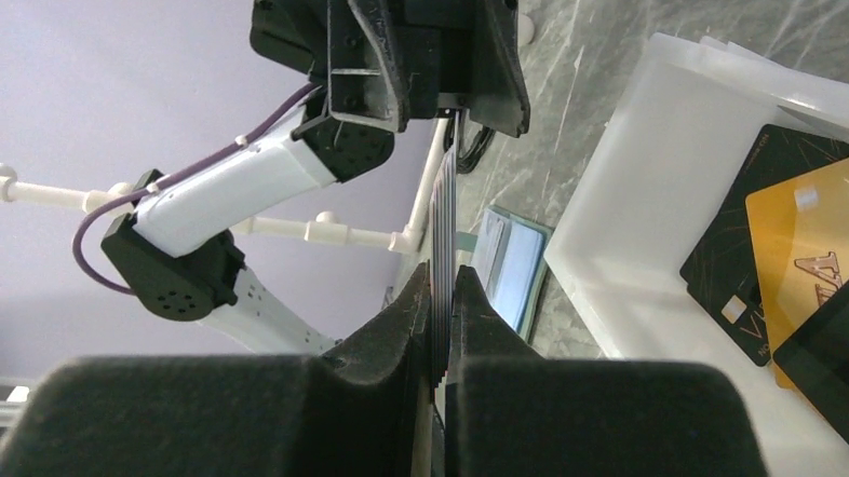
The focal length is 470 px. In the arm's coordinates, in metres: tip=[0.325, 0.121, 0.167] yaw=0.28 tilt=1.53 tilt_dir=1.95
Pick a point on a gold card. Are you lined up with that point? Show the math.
Gold card: at (821, 229)
Spot straight below the gripper: (769, 335)
Offset right in the image ~ 0.036 m
Offset up in the image ~ 0.031 m
Image right, in the arm's axes = (cos(yaw), sin(yaw)) = (cos(0.28), sin(0.28)) = (0.961, 0.276)
Image up, in the arm's axes = (-sin(yaw), cos(yaw)) = (-0.276, 0.961)
Move = offset right * image right + offset up * image up = 0.036 * (0.961, 0.276) + 0.031 * (-0.276, 0.961) = (0.026, 0.040) m
Goal = tip + move = (0.325, 0.121) + (0.026, 0.040) = (0.351, 0.161) m
Distance to move = sqrt(0.026**2 + 0.040**2) = 0.048 m
Lined up (within 0.02 m)? 0.048 >= 0.02, so no
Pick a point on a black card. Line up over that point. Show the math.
Black card: at (724, 234)
Spot straight below the gripper: (769, 335)
Offset right in the image ~ -0.004 m
Offset up in the image ~ 0.052 m
Image right, in the arm's axes = (cos(yaw), sin(yaw)) = (cos(0.28), sin(0.28)) = (0.961, 0.276)
Image up, in the arm's axes = (-sin(yaw), cos(yaw)) = (-0.276, 0.961)
Move = offset right * image right + offset up * image up = -0.004 * (0.961, 0.276) + 0.052 * (-0.276, 0.961) = (-0.018, 0.049) m
Goal = tip + move = (0.325, 0.121) + (-0.018, 0.049) = (0.307, 0.170) m
Distance to move = sqrt((-0.018)**2 + 0.049**2) = 0.052 m
Lined up already (within 0.02 m)? 0.052 >= 0.02, so no
